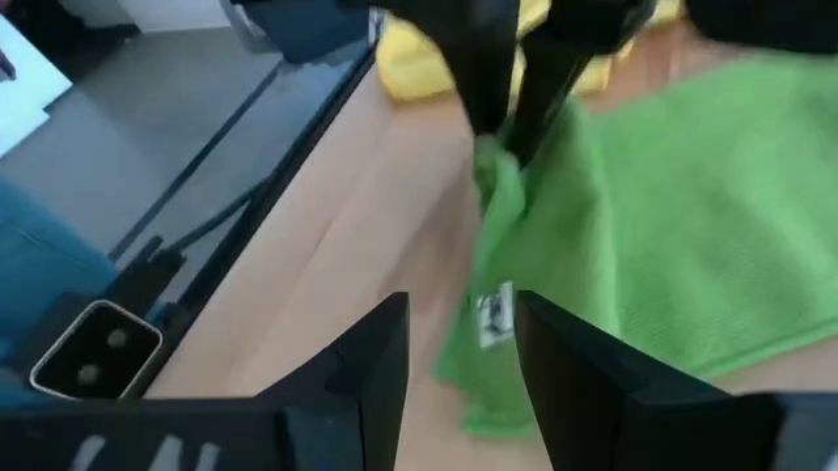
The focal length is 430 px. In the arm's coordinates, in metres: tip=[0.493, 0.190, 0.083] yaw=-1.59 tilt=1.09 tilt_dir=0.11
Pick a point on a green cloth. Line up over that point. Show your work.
Green cloth: pixel (661, 224)
Going straight down, the gripper lands at: (502, 412)
Gap right in the image ≈ 0.086 m
Gap up in the image ≈ 0.083 m
Image right, in the arm's axes = (cos(yaw), sin(yaw)) = (cos(-1.59), sin(-1.59)) = (-0.019, -1.000)
Image up, in the arm's axes = (-sin(yaw), cos(yaw)) = (1.000, -0.019)
Move = gap right * image right + gap up * image up = 0.086 * (-0.019, -1.000) + 0.083 * (1.000, -0.019) = (0.081, -0.088) m
Goal = tip + move = (0.493, 0.190) + (0.081, -0.088) = (0.574, 0.102) m
Length of the move = sqrt(0.081^2 + (-0.088)^2) = 0.120 m
Lined up to begin with (within 0.02 m)? 0.120 >= 0.02, so no
